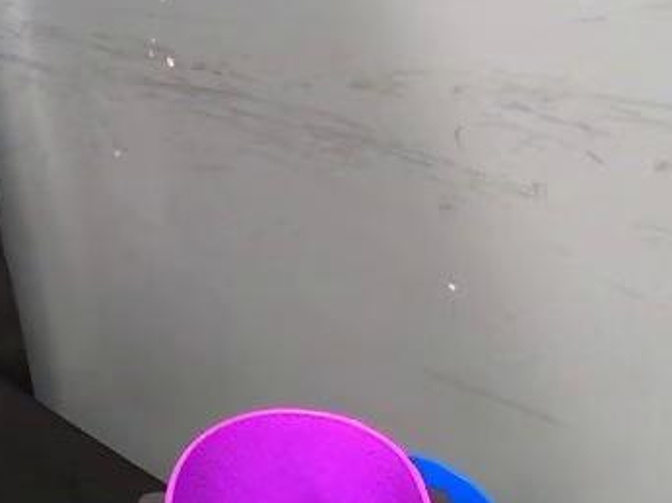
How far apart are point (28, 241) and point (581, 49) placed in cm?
75.3

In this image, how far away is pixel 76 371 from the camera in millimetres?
1049

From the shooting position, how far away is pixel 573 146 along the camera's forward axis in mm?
571

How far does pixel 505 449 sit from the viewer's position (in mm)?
690

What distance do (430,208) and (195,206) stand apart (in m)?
0.272

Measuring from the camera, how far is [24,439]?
0.497 metres

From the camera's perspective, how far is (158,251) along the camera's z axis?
858 millimetres

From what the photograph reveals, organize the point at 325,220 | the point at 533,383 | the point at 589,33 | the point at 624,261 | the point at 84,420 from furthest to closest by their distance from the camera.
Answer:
the point at 84,420 → the point at 325,220 → the point at 533,383 → the point at 624,261 → the point at 589,33

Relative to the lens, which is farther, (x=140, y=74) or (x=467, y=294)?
(x=140, y=74)

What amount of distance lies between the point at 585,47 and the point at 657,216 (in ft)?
0.412

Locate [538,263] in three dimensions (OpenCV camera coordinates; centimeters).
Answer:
(15.4, 1.0, 61.5)

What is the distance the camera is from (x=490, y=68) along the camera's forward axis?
58.4cm

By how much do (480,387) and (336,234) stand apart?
0.608 feet

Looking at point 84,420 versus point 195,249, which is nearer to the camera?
point 195,249

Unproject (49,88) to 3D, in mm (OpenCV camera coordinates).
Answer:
(-336, -192, 867)

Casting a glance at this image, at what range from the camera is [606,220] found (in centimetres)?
57.6

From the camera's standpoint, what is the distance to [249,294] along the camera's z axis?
2.629ft

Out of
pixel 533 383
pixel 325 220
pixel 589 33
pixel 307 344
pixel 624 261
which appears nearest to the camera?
pixel 589 33

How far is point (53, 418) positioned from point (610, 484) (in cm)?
44.5

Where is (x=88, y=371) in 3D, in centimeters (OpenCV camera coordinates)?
(-34.6, 16.9, 103.3)

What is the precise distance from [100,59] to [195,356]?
35.3 cm

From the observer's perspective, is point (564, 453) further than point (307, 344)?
No

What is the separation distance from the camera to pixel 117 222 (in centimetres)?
88.1
